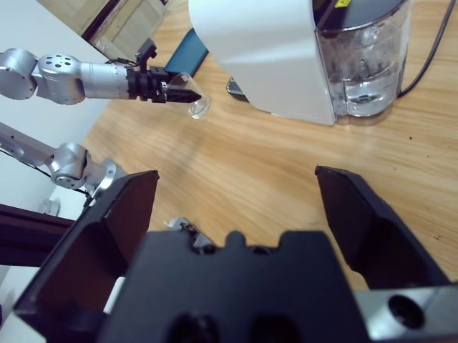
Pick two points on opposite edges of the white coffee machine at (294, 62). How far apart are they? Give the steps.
True span: about 25.2 cm
Endpoints: (218, 62), (403, 62)
Span in pixels = 403 - 218 = 185 px
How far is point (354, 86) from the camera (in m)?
0.257
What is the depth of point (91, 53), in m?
0.841
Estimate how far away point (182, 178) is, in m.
0.486
